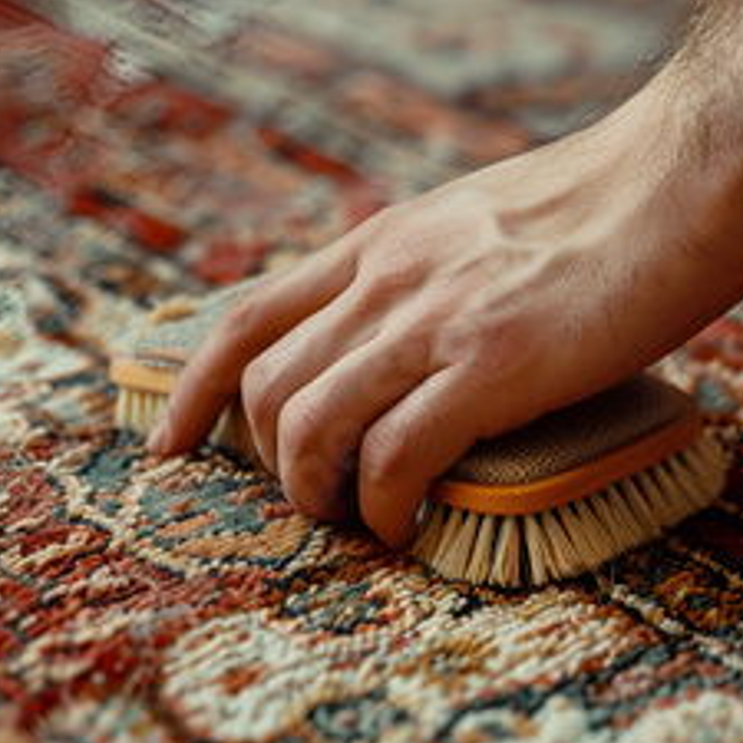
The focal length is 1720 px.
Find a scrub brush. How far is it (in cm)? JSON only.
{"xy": [500, 480], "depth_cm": 41.0}
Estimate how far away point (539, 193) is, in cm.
44.6
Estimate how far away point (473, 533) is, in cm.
42.2
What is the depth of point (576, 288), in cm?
42.1
